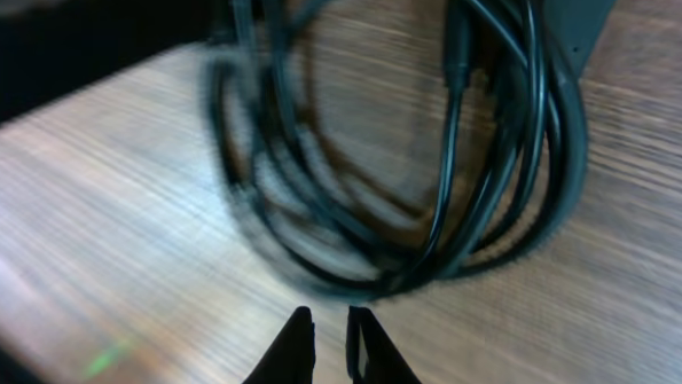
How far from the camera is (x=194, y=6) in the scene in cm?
11.5

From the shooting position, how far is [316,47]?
0.116 metres

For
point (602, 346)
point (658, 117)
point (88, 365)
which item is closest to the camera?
point (658, 117)

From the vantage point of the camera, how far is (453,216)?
0.113 metres

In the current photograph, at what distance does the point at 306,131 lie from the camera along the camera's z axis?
126mm

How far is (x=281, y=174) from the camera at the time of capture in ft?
0.443

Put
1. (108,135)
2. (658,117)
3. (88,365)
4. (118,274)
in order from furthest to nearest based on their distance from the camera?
(88,365), (118,274), (108,135), (658,117)

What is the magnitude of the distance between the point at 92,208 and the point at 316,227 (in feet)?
0.438

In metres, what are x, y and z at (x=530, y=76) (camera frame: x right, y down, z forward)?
(0.041, -0.025, 0.081)

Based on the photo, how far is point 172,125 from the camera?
0.494 feet

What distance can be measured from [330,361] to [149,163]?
11.6cm

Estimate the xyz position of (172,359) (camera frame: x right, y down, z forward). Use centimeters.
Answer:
(-9.2, 9.2, 20.2)

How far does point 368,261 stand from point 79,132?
0.505 feet

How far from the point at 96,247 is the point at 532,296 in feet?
0.691

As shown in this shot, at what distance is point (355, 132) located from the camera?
119 mm

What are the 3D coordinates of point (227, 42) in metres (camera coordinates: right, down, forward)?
(-0.039, -0.051, 0.126)

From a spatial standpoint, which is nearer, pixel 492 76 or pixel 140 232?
pixel 492 76

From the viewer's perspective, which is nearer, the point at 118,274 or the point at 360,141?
the point at 360,141

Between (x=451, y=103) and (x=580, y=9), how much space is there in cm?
3.4

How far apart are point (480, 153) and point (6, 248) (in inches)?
12.04

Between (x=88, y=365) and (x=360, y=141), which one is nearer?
(x=360, y=141)

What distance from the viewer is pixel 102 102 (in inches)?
6.45

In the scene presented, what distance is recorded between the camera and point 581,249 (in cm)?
10.2
